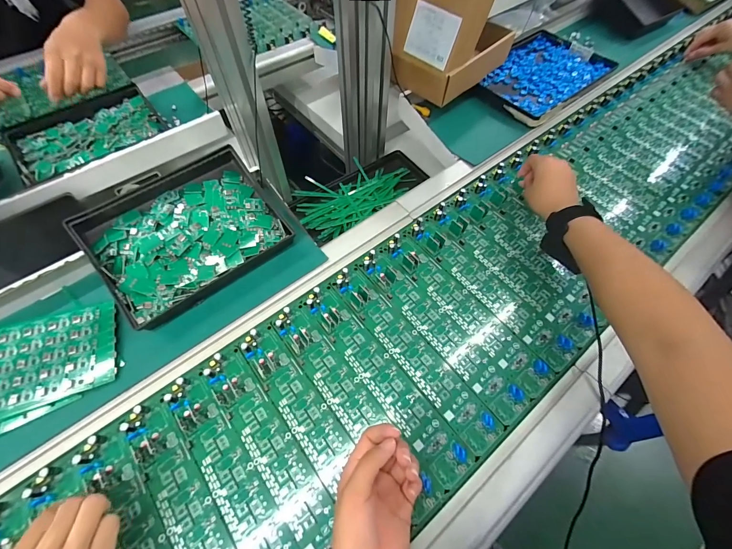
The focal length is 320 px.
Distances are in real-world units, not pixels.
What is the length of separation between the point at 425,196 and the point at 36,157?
25.93 inches

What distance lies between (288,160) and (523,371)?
3.538 ft

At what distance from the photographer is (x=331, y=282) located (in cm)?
45.5

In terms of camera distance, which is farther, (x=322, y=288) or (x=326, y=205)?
(x=326, y=205)

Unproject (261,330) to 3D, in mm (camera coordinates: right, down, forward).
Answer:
(-137, 73, 420)

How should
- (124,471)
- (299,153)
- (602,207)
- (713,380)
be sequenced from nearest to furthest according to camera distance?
1. (713,380)
2. (124,471)
3. (602,207)
4. (299,153)

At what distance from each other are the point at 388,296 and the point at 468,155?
1.119 ft

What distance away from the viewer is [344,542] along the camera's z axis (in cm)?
23.9

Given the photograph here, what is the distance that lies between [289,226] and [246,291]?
10.9 cm

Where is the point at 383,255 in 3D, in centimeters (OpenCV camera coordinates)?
(2.6, -2.8, 47.9)

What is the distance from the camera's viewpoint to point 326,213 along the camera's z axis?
2.020 feet

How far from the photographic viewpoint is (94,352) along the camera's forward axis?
1.268ft

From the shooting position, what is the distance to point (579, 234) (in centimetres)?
37.2

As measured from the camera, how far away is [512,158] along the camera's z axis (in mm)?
572

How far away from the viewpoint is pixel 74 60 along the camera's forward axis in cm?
56.1

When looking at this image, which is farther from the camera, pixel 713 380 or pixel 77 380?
pixel 77 380

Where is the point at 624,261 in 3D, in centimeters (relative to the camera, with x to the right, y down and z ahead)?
(25.4, -1.3, 31.6)

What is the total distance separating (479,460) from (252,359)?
0.286 meters

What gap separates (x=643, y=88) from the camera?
0.698m

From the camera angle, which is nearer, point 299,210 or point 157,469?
point 157,469

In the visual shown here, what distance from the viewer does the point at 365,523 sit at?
0.791ft

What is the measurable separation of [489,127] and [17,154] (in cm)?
82.8

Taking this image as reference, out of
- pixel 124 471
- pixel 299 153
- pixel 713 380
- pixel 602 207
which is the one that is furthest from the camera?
pixel 299 153
